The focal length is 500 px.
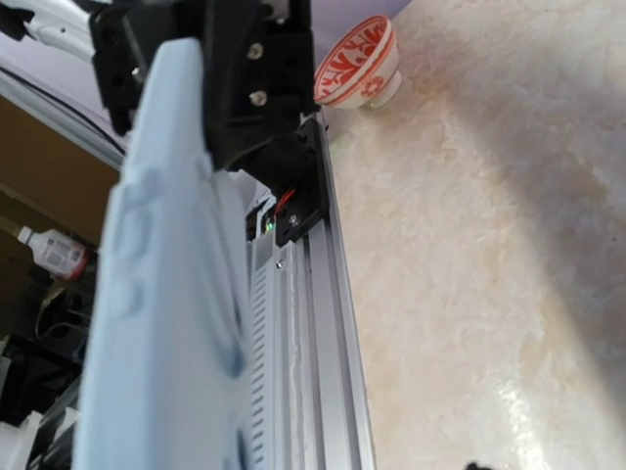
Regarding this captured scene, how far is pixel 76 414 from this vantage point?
0.725 m

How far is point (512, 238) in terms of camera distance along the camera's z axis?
287 mm

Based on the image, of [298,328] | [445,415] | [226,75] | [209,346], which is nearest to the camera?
[209,346]

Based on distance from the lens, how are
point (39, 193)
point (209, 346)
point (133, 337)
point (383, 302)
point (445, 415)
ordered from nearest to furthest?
1. point (133, 337)
2. point (209, 346)
3. point (445, 415)
4. point (383, 302)
5. point (39, 193)

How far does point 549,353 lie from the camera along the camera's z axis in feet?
0.749

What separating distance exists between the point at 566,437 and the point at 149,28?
24.7 centimetres

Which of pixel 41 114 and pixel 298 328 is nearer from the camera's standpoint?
pixel 298 328

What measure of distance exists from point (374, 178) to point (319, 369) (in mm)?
181

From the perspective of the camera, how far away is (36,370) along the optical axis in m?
3.097

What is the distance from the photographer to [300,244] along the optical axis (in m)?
0.484

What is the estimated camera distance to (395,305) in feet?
1.104

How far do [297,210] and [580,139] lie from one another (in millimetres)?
293

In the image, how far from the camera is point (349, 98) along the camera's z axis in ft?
1.570

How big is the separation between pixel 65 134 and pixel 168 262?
2.461 ft

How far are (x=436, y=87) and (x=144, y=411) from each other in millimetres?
434

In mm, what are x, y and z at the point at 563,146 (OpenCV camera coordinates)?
(160, -56, 289)

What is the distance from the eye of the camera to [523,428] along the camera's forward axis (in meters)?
0.218

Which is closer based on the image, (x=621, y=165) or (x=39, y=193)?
(x=621, y=165)

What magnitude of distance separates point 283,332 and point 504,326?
8.32 inches

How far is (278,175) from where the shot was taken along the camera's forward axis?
1.752 ft

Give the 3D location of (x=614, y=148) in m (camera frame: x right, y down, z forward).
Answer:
(0.176, -0.050, 0.257)

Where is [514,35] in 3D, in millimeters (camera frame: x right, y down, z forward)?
(176, -170, 391)

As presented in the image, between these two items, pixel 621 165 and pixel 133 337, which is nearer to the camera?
pixel 133 337
